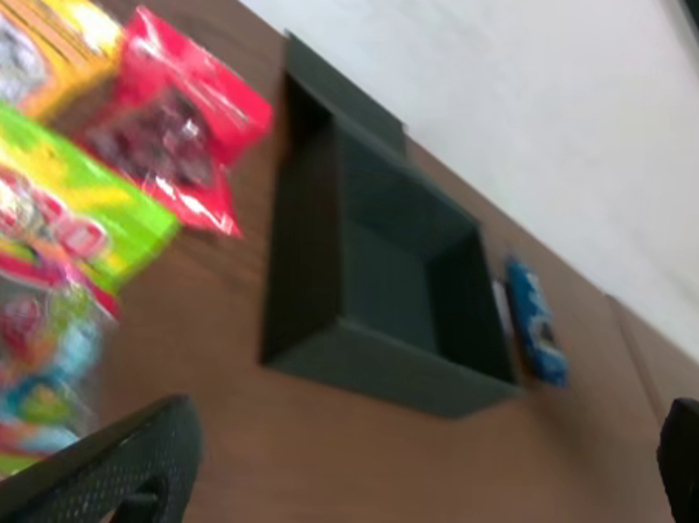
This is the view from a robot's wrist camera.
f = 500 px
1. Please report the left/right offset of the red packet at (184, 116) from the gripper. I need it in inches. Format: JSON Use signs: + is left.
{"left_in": 6.1}
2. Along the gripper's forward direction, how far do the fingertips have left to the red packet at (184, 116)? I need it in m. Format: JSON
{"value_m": 0.253}
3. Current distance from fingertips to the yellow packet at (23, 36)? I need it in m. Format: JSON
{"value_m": 0.317}
